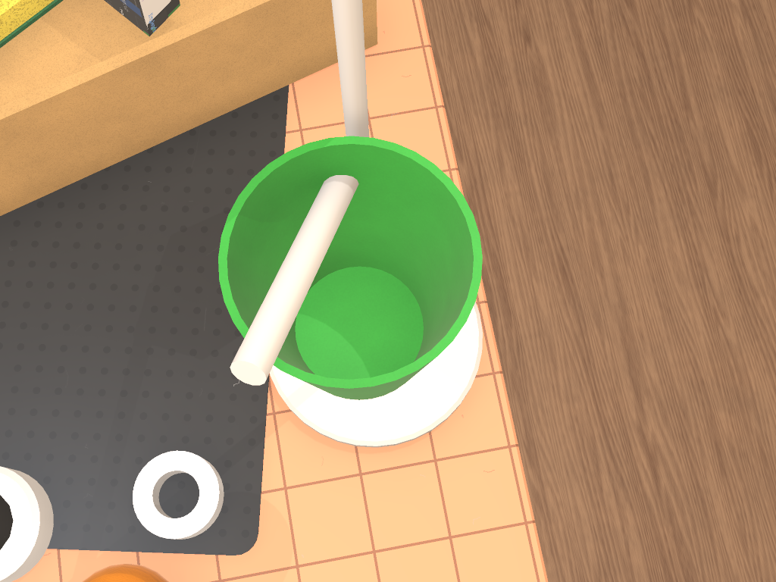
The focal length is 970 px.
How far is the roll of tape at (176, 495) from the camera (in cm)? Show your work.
Real size ~ 6.1 cm
Edge pixels: (132, 495), (223, 495)
Size in pixels = 223 - 132 = 91 px
Distance = focal length * real size / size in pixels = 970 * 6.1 / 91 = 65.0 cm
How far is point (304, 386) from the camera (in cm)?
68.5
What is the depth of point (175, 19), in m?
0.78
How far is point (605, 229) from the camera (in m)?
1.69
